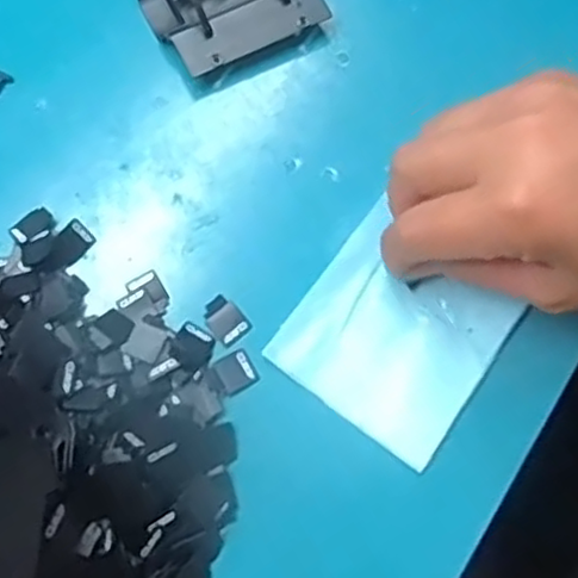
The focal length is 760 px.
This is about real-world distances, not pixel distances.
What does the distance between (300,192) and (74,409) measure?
0.13m

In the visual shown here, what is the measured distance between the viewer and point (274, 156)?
1.095ft

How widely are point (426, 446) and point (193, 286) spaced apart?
107 millimetres

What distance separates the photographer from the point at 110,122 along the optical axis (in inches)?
13.12

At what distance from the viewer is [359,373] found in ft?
1.00

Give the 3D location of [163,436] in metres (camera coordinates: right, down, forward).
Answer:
(-0.047, 0.054, 0.289)

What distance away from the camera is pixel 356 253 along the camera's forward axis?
317 mm

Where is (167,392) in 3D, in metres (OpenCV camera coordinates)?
(-0.047, 0.039, 0.297)

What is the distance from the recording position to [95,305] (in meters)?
0.31

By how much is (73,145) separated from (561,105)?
0.662 ft

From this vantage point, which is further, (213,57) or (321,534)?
(213,57)

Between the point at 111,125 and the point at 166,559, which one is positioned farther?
the point at 111,125

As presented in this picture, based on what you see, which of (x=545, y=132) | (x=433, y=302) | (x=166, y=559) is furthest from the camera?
(x=433, y=302)

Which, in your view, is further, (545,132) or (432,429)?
(432,429)

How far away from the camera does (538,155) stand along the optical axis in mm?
238

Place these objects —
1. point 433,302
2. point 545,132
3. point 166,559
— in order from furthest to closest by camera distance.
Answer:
point 433,302 > point 166,559 > point 545,132

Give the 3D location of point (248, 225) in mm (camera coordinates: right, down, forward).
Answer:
(-18, -27, 324)

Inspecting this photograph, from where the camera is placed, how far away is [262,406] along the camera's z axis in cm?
30.3

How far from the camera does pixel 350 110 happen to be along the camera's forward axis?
339 mm

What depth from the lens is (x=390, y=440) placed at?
0.978 ft

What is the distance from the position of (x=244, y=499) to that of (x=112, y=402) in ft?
0.20

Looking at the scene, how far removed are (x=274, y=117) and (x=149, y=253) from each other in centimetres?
8.4

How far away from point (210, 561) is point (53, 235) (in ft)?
0.46
